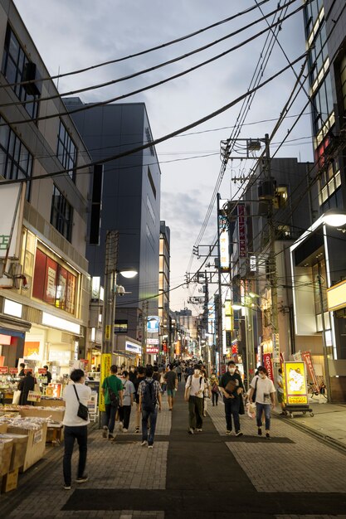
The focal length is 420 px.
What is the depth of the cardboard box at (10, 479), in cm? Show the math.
Endpoints: (10, 470), (9, 492)
Real span ≈ 32.0 cm
Apparent span = √((10 − 9)² + (492 − 470)²) = 22 px
Depth = focal length × real span ÷ apparent span = 420 × 32.0 ÷ 22 = 610.9 cm
